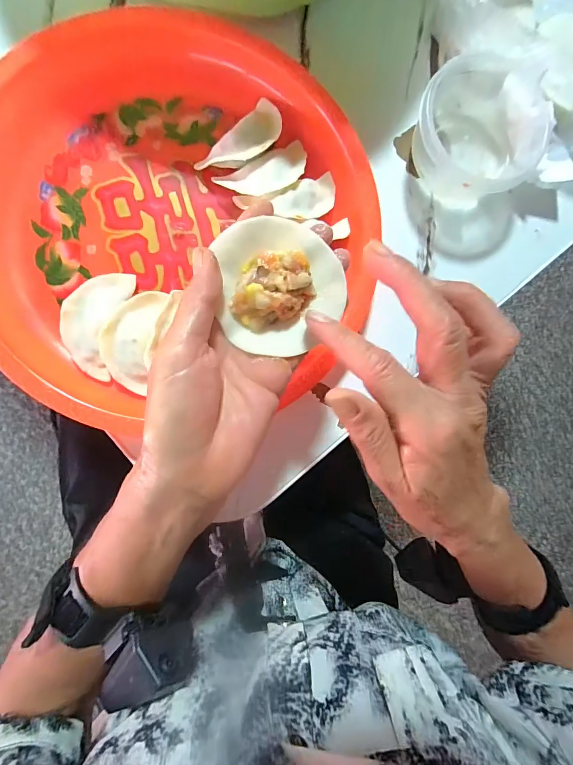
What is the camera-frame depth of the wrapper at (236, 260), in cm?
20.3
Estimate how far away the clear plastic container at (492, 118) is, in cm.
29.7
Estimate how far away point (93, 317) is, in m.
0.253
